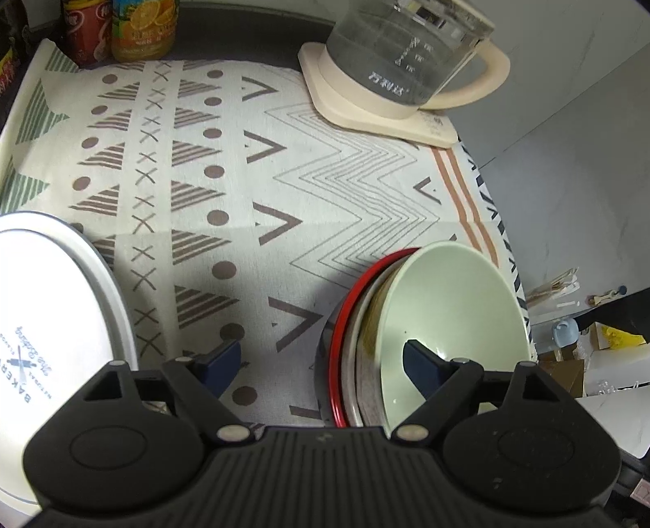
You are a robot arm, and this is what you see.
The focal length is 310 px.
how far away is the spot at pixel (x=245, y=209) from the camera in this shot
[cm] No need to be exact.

23cm

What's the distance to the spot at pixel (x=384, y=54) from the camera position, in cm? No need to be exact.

24cm

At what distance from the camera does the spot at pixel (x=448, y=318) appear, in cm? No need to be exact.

19cm

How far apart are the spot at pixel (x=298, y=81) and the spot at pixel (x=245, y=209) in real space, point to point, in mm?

190mm

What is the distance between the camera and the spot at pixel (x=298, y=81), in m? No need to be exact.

0.31m

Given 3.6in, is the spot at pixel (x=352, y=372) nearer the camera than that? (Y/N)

N

